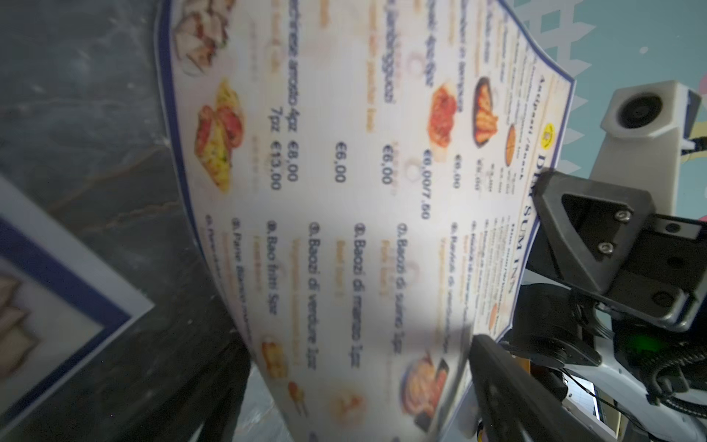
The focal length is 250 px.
How far is the menu at column 366, row 123 displaced vertically from the end effector's aim, in the end effector frame? I need it in inches. Reply in plain English.
Answer: A correction of 3.1 in up.
How much do the fingers need to go left or right to get in line with the menu at column 366, row 123? I need it in inches. Reply in plain English.
Answer: Just about 0.1 in to the right.
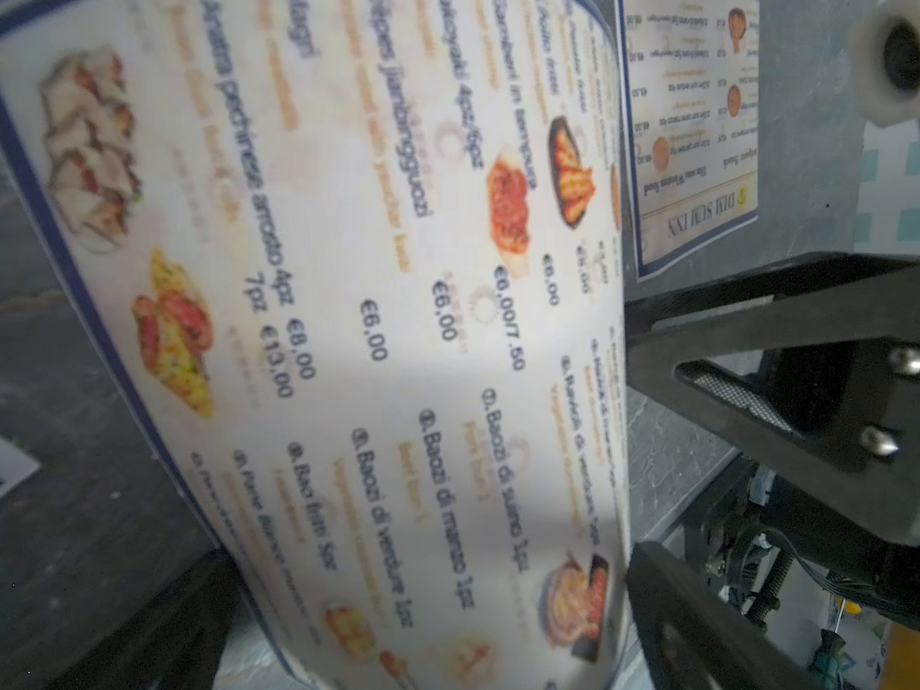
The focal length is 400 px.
How far is the menu at column 319, row 189 displaced vertically from the end effector's aim, in the end effector frame? I need it in inches. Reply in plain English.
Answer: A correction of 3.2 in up.
How much do the fingers need to go left or right to get in line with the menu at column 319, row 189? I need it in inches. Reply in plain English.
Answer: Just about 0.6 in to the left.
